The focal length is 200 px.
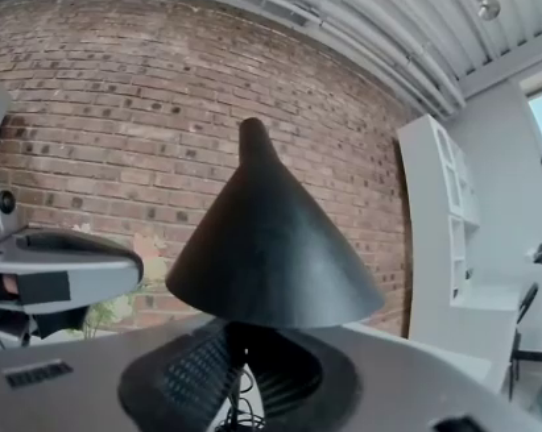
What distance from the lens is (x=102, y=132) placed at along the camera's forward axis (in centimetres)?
52.8

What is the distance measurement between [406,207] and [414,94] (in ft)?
4.750

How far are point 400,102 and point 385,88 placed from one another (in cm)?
24.1

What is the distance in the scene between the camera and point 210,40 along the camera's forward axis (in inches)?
30.51

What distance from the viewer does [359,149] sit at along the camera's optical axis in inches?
45.19

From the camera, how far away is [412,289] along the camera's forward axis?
1.266m

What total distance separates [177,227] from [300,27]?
163.9cm

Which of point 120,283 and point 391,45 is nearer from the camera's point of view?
point 120,283

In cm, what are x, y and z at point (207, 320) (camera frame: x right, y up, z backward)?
(-3.1, -5.3, -9.1)

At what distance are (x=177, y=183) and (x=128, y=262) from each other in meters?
0.597

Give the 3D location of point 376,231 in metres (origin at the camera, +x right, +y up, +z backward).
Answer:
(0.621, -0.093, -1.120)

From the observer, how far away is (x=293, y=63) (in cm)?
101.1

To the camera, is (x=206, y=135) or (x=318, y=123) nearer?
(x=206, y=135)

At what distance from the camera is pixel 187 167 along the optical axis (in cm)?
66.7

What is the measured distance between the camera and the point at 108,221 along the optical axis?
52.4 centimetres

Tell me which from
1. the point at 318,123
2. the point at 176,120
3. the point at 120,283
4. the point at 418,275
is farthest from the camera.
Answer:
the point at 418,275

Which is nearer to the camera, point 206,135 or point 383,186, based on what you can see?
point 206,135

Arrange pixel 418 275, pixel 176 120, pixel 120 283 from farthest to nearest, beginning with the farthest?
pixel 418 275, pixel 176 120, pixel 120 283

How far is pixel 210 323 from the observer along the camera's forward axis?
3.49 inches

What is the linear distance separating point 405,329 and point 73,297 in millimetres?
1725

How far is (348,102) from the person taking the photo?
1194 millimetres

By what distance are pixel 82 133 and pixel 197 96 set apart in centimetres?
47.5

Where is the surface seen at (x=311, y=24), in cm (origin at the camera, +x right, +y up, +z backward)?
(35.2, 144.4, -113.3)
